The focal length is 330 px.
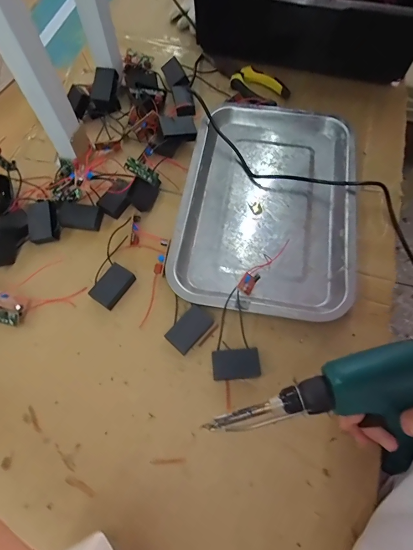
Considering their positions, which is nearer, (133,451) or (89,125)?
(133,451)

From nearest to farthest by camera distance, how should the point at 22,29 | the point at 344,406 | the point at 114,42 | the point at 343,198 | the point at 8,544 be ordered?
the point at 8,544
the point at 344,406
the point at 22,29
the point at 343,198
the point at 114,42

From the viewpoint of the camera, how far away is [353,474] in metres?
0.30

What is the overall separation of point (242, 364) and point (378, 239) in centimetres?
23.5

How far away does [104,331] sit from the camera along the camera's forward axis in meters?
0.37

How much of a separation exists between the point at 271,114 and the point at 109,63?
24.5cm

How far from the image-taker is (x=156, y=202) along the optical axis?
1.414ft

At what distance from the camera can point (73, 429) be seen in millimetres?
326

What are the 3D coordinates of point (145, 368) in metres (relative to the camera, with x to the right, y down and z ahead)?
(-0.065, 0.099, 0.348)

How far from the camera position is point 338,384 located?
0.769 ft

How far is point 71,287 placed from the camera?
0.39 meters

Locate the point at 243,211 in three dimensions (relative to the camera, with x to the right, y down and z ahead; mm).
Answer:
(48, -81, 421)

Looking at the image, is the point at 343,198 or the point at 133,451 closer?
the point at 133,451

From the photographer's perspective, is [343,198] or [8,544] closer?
[8,544]

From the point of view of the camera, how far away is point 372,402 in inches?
9.81

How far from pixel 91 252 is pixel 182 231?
11.4 centimetres

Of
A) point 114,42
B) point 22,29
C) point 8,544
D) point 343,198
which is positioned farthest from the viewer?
point 114,42

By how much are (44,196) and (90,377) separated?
234 mm

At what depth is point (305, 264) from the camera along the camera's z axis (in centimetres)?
38.9

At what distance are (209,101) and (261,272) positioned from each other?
30.9cm

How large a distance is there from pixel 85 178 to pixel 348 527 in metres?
0.43

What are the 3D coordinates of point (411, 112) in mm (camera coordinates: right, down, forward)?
(650, -515, 1036)

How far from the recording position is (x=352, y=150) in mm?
435
